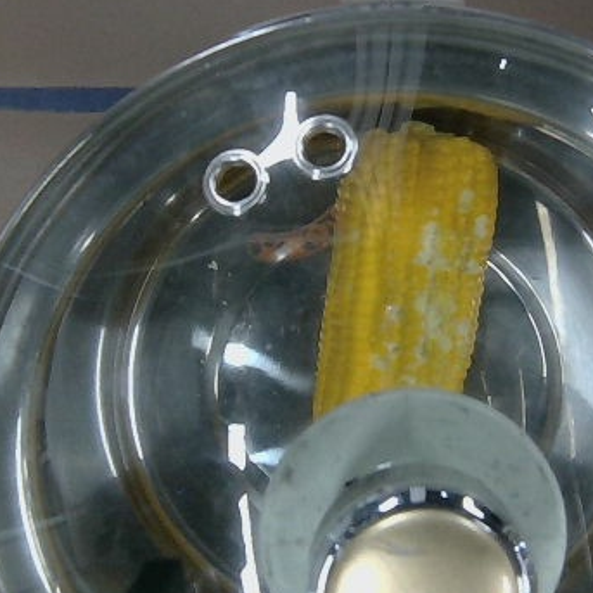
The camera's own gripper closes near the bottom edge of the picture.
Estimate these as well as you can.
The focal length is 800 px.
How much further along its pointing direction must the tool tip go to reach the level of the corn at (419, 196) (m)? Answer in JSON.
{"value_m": 0.094}

